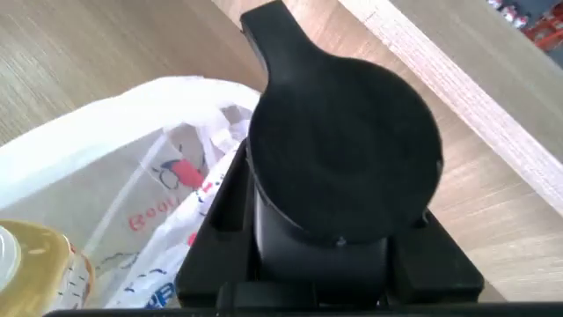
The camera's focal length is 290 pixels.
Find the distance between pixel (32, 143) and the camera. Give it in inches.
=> I'd estimate 9.6 in.
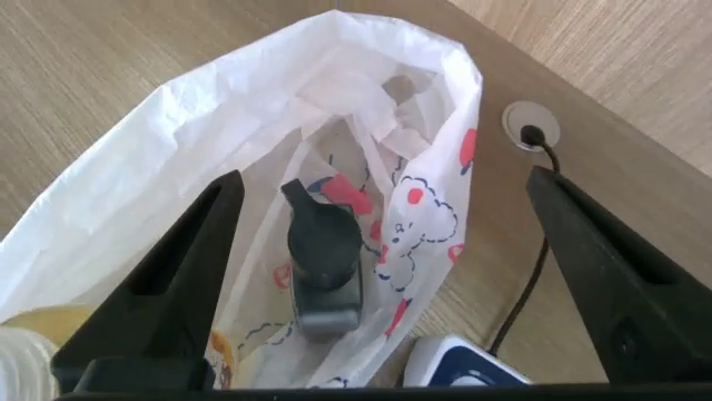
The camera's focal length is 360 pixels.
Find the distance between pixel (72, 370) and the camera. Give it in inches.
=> I'd estimate 2.4 in.
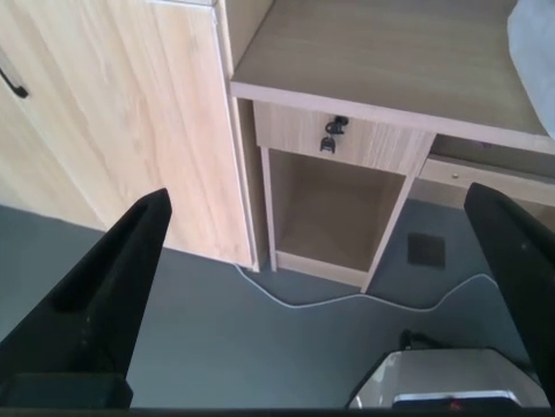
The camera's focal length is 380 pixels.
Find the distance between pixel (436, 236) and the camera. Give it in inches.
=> I'd estimate 43.2 in.
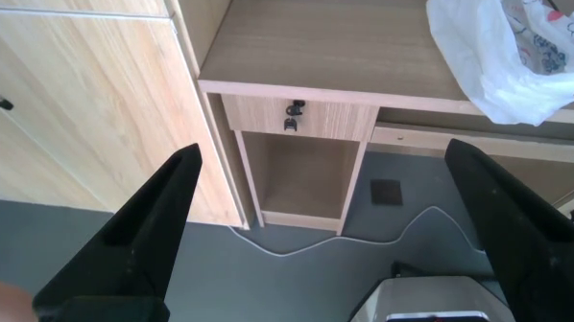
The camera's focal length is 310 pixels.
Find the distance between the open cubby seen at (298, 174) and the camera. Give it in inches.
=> I'd estimate 39.6 in.
